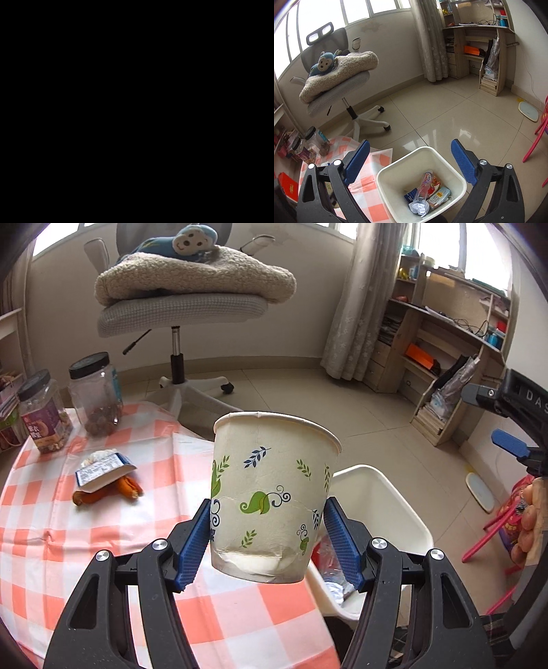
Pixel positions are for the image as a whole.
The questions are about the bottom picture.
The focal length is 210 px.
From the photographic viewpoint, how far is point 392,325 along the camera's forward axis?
1.106 m

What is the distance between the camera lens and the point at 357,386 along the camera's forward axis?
1.382m

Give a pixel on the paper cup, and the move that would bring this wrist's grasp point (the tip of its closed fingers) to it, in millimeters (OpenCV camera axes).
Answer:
(274, 497), offset (2, -14, -40)

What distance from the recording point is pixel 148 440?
1.145 feet

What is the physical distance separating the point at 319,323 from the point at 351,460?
1030 millimetres

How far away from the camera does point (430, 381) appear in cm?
107.9

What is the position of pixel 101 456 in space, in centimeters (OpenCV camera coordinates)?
(-28.2, 1.1, 27.1)

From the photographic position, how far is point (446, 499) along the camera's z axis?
68.9cm

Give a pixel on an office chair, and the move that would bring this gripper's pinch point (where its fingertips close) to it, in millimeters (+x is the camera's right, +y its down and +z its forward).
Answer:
(178, 308), offset (-198, -341, 222)

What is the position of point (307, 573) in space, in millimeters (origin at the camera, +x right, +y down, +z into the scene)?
(47, 152, 229)

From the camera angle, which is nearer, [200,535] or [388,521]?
[200,535]

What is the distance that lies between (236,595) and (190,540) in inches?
6.75

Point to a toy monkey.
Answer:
(184, 243)

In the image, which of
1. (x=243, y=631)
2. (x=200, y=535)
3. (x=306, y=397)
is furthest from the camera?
(x=306, y=397)

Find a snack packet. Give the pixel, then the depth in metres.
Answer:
[102,469], 0.248 metres

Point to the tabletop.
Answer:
(69, 548)

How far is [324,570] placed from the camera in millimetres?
355

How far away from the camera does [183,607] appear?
0.565ft

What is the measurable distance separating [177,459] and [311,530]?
0.932 feet

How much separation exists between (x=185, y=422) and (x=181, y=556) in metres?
0.828

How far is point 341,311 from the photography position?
106.1 centimetres

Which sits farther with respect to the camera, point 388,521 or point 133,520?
point 388,521

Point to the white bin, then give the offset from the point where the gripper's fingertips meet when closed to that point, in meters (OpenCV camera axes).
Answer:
(393, 497), offset (0.231, 0.053, 0.207)
